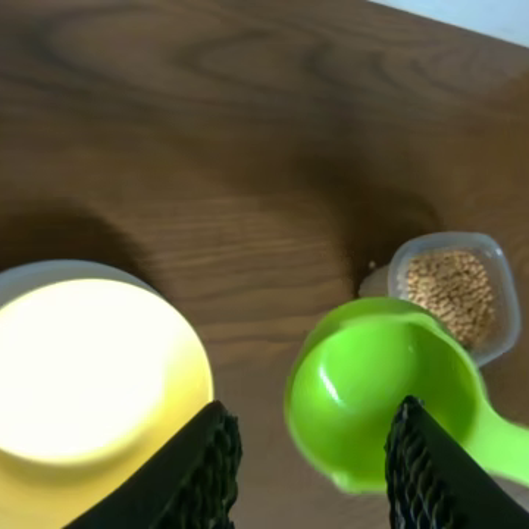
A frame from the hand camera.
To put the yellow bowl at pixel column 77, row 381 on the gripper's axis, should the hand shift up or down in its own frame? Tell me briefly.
Shift down.

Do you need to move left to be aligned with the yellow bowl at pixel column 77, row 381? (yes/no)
yes

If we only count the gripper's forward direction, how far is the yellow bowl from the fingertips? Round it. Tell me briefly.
Around 13 cm forward.

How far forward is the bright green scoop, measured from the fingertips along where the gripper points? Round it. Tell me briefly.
Looks like 3 cm.

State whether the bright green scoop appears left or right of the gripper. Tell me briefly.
Should be right.

